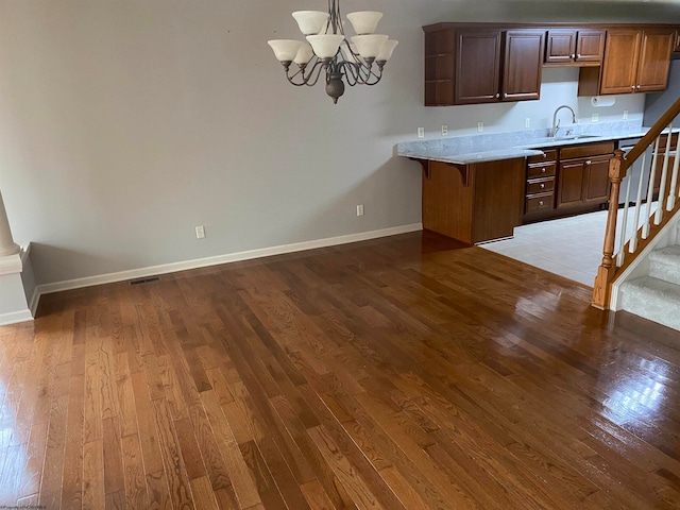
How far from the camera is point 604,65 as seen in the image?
6.11 metres

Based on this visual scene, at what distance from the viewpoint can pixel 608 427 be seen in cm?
238

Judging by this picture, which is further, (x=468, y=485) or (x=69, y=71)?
(x=69, y=71)

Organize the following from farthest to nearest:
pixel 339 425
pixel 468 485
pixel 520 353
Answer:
pixel 520 353
pixel 339 425
pixel 468 485

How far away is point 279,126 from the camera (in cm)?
491

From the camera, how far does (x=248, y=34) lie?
180 inches

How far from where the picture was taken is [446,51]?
5.20 m

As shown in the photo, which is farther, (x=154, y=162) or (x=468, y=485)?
(x=154, y=162)

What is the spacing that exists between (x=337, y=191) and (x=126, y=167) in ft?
6.64

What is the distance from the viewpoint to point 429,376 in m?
2.87

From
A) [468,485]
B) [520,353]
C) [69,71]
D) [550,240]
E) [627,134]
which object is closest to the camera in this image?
[468,485]

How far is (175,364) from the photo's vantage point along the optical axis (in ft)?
10.2

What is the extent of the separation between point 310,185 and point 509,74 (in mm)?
2450

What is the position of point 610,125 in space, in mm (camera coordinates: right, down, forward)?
(3615, -1726, 6879)

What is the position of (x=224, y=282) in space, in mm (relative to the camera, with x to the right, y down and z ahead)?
(-1003, 236, 4477)

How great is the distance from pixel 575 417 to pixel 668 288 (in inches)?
62.7

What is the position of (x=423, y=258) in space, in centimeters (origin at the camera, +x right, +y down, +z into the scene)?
(79, 4, 488)

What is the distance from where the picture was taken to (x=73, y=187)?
4324mm

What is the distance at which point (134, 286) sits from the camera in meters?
4.48

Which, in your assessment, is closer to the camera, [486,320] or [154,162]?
[486,320]

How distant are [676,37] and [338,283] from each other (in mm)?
5515

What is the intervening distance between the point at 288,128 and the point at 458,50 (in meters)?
1.87

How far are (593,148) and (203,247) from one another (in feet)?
15.0
